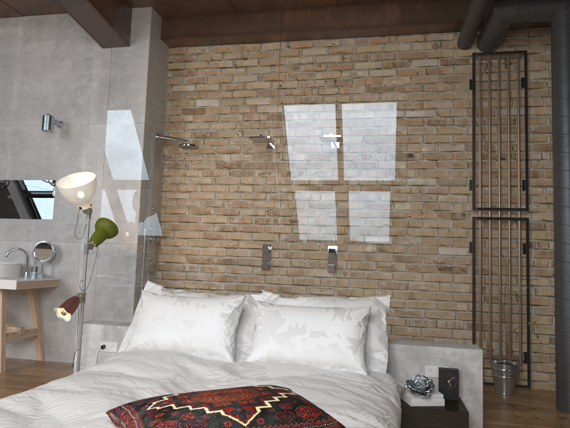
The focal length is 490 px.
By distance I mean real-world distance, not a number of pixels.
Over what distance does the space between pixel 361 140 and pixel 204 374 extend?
1.93m

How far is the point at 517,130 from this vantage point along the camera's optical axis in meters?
4.28

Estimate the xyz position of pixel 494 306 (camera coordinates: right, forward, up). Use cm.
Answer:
(177, 418, -78)

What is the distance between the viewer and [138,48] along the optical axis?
3984 mm

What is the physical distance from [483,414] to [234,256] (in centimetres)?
206

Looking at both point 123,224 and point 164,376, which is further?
point 123,224

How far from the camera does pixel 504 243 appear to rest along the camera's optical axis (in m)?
4.21

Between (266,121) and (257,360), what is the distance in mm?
1754

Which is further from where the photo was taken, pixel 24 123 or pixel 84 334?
pixel 24 123

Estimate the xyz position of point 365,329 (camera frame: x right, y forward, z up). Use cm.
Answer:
(48, 294, -69)

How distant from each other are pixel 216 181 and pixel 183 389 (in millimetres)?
1720

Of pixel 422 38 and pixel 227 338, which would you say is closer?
pixel 227 338

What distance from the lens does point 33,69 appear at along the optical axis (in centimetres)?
491

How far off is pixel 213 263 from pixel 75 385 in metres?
1.52

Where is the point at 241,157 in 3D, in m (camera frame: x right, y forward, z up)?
(-0.33, 3.73, 0.43)

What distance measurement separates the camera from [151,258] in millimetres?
3791

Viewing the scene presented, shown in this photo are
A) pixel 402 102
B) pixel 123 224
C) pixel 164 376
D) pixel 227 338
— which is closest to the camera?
pixel 164 376

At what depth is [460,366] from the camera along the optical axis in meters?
3.09

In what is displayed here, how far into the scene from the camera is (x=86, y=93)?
15.6ft

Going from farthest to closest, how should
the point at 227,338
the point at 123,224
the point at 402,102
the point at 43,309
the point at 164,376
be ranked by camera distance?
the point at 43,309 > the point at 123,224 > the point at 402,102 > the point at 227,338 > the point at 164,376

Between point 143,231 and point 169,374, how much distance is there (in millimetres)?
1506

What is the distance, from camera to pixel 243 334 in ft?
10.5

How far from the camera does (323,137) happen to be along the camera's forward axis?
3.62 metres
